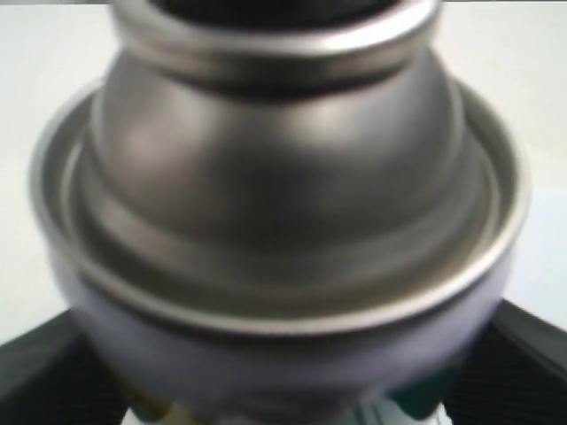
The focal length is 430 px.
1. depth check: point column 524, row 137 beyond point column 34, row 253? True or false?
true
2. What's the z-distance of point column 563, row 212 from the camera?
22 centimetres
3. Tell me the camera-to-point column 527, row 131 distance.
27 centimetres
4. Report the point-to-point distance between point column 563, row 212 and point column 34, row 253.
25 centimetres
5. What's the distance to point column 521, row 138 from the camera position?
26 centimetres
